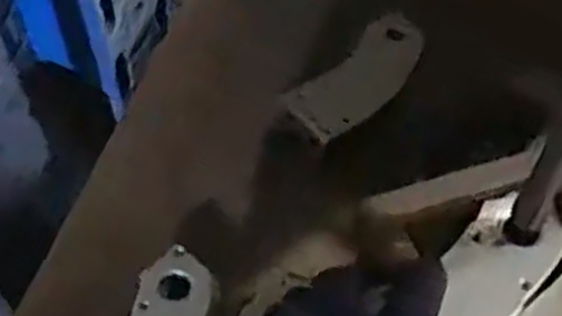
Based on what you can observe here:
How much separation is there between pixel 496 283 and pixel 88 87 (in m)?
0.747

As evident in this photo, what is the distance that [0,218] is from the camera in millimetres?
1142

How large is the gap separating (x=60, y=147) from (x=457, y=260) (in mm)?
758

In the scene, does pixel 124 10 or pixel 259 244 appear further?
pixel 124 10

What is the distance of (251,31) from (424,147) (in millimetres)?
203

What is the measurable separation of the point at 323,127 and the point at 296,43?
120 millimetres

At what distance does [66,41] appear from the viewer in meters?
1.075

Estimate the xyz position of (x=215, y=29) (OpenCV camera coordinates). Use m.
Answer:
(-0.061, -0.118, 0.806)

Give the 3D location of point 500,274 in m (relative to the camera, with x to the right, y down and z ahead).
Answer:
(0.133, 0.071, 0.532)

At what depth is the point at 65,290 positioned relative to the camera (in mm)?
680

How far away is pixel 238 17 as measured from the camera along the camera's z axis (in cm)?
81.3

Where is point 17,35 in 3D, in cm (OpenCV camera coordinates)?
(-31.2, -14.6, 101.9)

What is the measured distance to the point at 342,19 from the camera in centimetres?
84.0

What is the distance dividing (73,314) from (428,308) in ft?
0.986

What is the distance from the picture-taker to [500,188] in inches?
21.65

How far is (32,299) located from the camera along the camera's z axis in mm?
671

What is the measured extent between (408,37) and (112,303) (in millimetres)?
351

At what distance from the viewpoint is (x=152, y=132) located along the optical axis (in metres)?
0.764

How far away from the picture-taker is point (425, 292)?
51.8 cm
